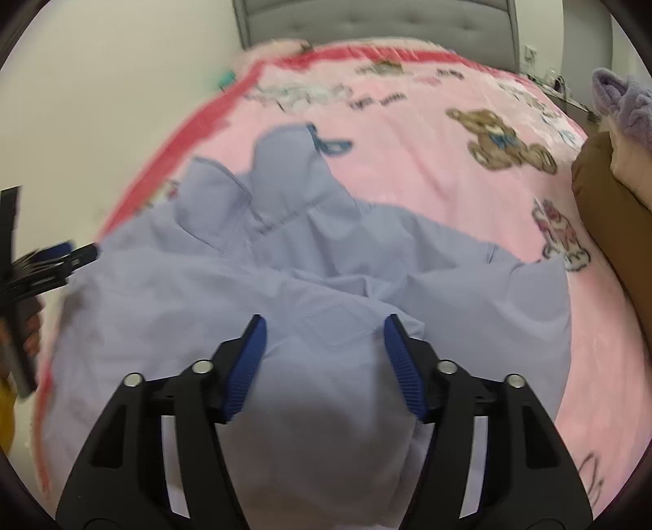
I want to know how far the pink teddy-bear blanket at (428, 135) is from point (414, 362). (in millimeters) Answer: Close to 374 millimeters.
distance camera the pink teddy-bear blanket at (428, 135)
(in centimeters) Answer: The depth is 34.1 centimeters.
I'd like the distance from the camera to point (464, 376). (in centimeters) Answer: 6.9 centimeters or so.
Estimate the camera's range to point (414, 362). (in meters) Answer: The depth is 0.079 meters.
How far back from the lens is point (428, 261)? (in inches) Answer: Somewhere near 6.9 inches.
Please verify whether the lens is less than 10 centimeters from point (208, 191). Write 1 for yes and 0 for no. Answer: 0
